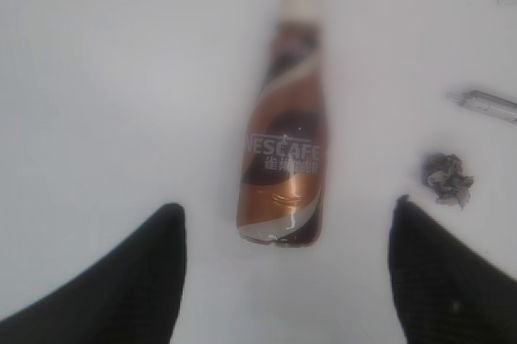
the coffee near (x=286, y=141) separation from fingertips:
16 centimeters
